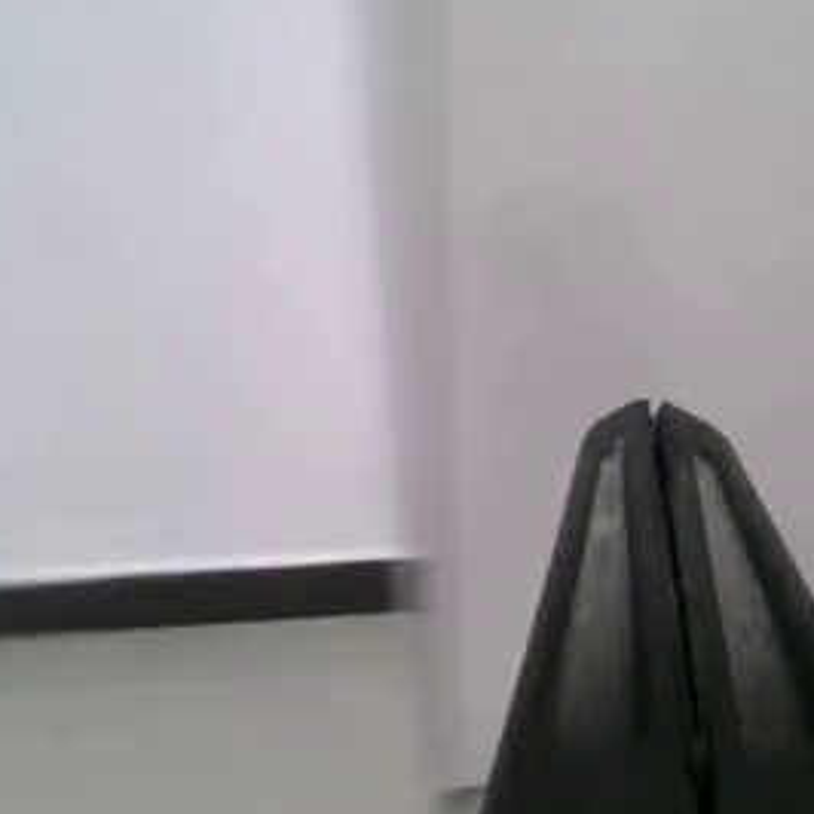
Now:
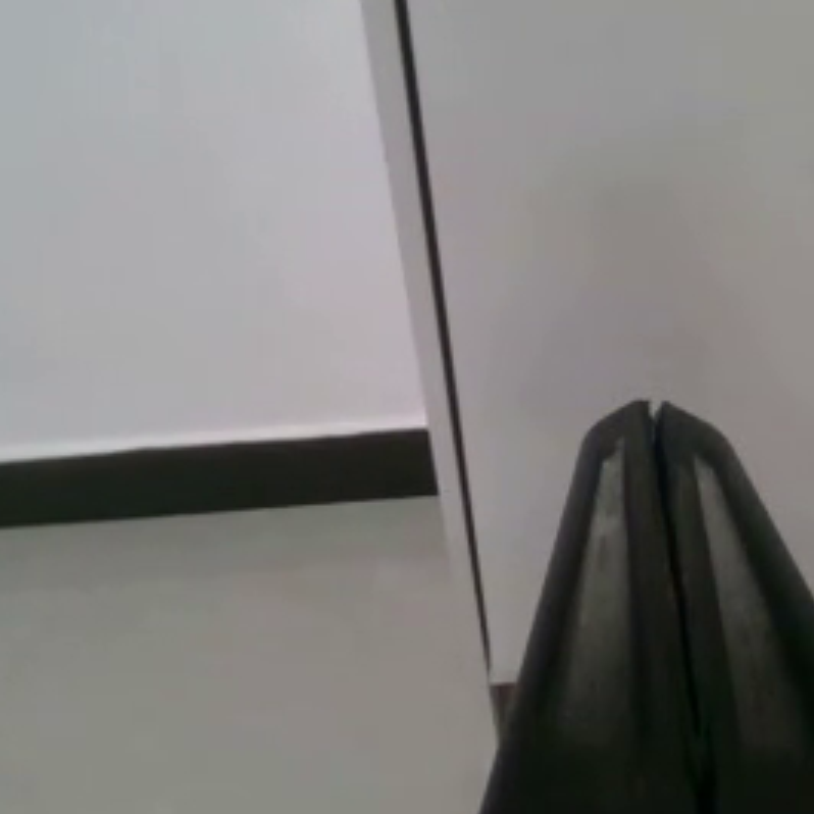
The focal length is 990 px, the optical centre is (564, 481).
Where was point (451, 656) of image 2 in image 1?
[407, 742]
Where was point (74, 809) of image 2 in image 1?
out of view
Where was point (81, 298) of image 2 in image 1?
[119, 467]
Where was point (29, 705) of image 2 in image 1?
[63, 789]
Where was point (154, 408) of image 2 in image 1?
[168, 546]
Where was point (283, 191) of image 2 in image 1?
[287, 393]
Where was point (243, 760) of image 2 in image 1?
out of view
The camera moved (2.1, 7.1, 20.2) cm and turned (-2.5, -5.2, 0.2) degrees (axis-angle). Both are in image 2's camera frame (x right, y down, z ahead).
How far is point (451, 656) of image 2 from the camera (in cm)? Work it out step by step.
In image 1: (407, 742)
Lens distortion: small
With the camera's turn undone = (407, 742) rotated by (2.5, 5.2, -0.2) degrees = (500, 694)
Disparity in x = 500 − 451 = 49 px
Pixels from centre = 500 − 564 = -64 px
Depth = (focal length × move right − pixels from centre × move ahead) / disparity = (990 × 2.1 − (-64) × 20.2) / 49 = (2079 − (-1292.8)) / 49 = 3371.8 / 49 = 68.8 cm
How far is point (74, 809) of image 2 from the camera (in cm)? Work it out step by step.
In image 1: out of view, so can't triangulate
Depth by eye ≈ 63.1 cm
